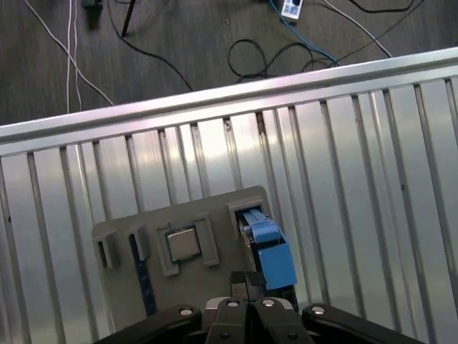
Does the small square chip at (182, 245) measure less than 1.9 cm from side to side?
No.
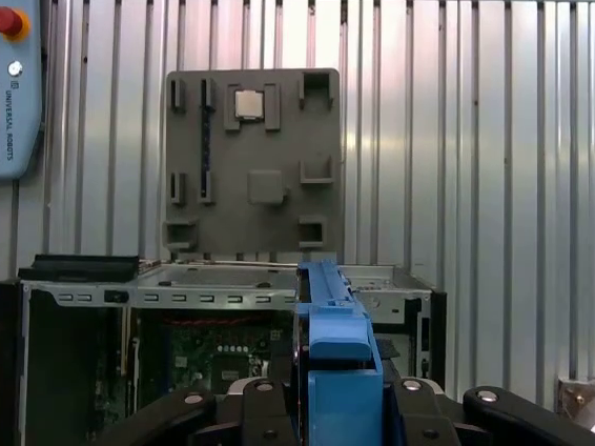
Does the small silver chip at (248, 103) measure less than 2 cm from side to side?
No.
